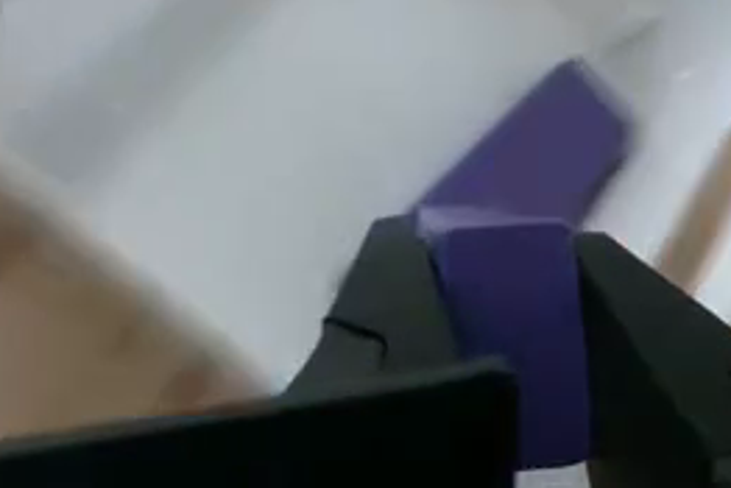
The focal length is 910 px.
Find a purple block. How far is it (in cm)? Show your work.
Position in the image: (539, 165)
Endpoints: (494, 128), (581, 215)
Span in the image = sqrt((581 - 494)^2 + (215 - 128)^2) = 123 px
Physical span ≈ 2.8 cm
Distance = focal length * physical span / span in the image = 910 * 2.8 / 123 = 20.7 cm
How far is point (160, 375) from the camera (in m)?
0.17
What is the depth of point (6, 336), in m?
0.17
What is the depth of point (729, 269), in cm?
13.9
